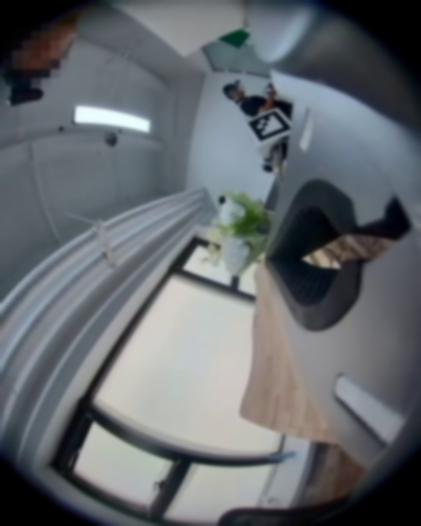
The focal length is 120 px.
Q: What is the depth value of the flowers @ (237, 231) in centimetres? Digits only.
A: 19
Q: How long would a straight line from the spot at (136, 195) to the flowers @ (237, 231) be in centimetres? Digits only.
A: 285
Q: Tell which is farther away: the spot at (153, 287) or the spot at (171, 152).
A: spot at (171, 152)
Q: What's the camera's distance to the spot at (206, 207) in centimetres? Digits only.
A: 283
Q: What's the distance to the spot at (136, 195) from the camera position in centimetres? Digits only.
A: 220
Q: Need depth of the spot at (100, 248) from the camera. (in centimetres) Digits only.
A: 74
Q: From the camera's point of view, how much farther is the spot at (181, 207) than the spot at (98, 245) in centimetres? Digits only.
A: 111
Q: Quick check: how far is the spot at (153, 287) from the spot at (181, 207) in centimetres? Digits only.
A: 126
